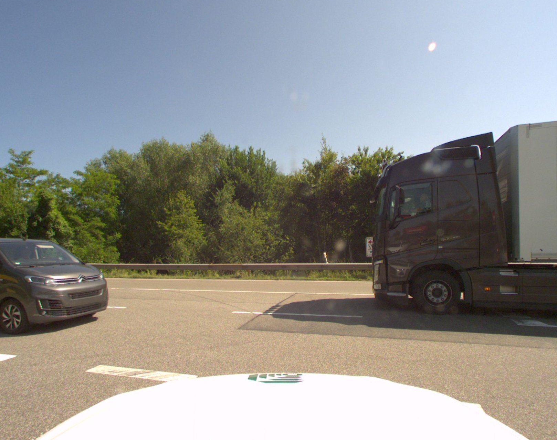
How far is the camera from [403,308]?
788cm

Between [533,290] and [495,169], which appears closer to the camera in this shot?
[533,290]

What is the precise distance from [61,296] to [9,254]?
2519 millimetres

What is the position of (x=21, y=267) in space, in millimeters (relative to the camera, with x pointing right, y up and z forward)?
(-5435, -994, 6869)

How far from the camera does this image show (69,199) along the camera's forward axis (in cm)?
3358

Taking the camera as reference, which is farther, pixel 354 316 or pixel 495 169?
pixel 495 169

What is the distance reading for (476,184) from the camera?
7408 mm

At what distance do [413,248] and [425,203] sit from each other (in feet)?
3.42

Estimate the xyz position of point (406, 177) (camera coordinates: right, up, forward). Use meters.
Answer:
(2.94, 0.95, 7.82)

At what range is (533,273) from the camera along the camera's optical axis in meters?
6.97

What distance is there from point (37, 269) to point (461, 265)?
9.06 meters

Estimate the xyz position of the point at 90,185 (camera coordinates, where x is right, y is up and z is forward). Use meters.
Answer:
(-17.49, 3.08, 30.95)

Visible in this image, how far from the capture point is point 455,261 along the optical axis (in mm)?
7317

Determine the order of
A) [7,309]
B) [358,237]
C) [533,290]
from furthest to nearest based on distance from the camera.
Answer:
[358,237] → [533,290] → [7,309]

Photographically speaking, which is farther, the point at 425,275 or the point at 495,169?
the point at 495,169

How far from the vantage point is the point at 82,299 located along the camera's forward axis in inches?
303

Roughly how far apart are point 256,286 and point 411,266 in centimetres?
668

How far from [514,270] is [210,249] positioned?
1999 centimetres

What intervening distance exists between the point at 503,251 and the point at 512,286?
0.83 m

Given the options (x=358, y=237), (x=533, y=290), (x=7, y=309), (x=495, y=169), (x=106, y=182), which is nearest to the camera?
(x=7, y=309)

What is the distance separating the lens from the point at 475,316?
7.02 meters

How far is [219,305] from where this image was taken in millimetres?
8706

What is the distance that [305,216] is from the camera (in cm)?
2078
